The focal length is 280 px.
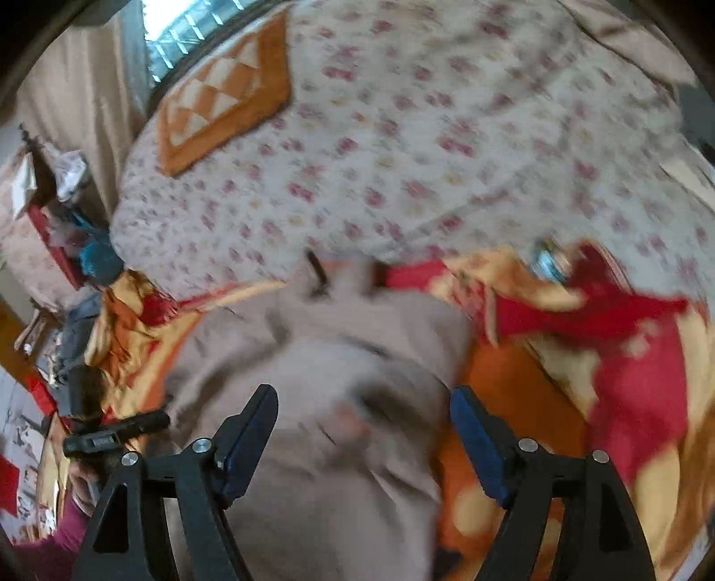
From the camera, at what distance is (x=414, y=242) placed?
0.387 m

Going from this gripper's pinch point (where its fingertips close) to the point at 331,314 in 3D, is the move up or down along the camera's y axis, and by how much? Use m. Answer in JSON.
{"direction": "up", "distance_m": 0.040}

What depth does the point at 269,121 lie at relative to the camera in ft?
1.247

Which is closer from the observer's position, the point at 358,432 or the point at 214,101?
the point at 358,432

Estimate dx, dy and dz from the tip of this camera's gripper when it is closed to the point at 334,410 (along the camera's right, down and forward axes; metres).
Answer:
(-0.024, 0.044, 0.099)

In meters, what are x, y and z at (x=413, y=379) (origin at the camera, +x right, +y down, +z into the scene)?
(0.045, 0.053, 0.227)

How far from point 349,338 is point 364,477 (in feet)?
0.518

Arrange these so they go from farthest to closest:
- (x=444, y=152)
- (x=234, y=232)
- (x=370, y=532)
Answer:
(x=234, y=232)
(x=444, y=152)
(x=370, y=532)

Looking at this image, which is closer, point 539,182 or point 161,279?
point 539,182

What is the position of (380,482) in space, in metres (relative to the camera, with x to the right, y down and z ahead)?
(0.016, 0.131, 0.191)

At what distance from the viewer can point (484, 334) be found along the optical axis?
0.887 feet

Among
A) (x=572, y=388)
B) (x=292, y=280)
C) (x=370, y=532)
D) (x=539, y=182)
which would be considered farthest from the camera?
(x=292, y=280)

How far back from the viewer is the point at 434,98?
0.308 metres

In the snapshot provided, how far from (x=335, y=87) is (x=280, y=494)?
0.540m

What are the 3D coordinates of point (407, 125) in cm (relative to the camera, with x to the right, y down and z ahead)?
(7.1, -28.7, 33.8)

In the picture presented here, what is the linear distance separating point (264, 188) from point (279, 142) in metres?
0.091

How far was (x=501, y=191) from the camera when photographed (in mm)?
312

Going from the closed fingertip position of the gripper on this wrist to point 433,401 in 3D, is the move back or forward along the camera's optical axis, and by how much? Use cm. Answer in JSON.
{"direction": "forward", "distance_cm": 8.8}

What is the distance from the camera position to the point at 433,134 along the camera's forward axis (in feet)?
1.081

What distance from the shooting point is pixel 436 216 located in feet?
1.177

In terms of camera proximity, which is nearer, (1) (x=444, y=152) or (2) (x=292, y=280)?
(1) (x=444, y=152)

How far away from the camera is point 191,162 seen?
1.490 ft

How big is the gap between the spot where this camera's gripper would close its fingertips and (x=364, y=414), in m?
0.096

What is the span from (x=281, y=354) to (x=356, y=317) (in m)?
0.104

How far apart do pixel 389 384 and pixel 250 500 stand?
17.8cm

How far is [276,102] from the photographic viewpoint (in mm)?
344

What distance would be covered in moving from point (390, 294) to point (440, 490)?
0.240 meters
